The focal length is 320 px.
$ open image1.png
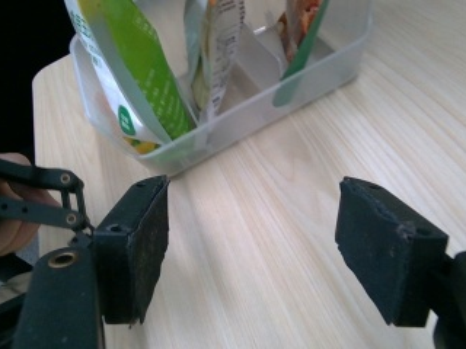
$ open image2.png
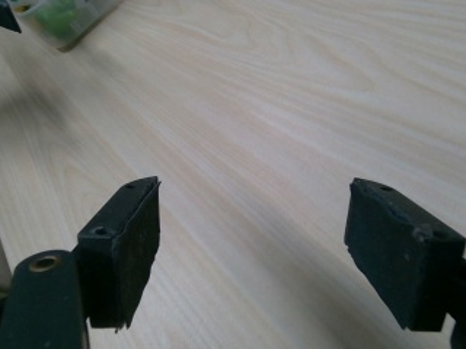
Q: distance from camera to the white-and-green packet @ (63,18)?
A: Maybe 31.4 centimetres.
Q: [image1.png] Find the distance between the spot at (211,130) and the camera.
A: I'd say 25.4 centimetres.
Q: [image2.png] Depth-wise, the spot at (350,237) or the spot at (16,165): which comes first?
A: The spot at (350,237) sits closer.
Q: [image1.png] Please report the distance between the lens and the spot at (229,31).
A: I'd say 25.2 centimetres.
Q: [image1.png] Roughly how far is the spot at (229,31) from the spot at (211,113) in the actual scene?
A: roughly 6.8 centimetres
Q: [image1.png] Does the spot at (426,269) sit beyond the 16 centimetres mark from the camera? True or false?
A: false
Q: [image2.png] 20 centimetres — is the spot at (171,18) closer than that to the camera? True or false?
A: false
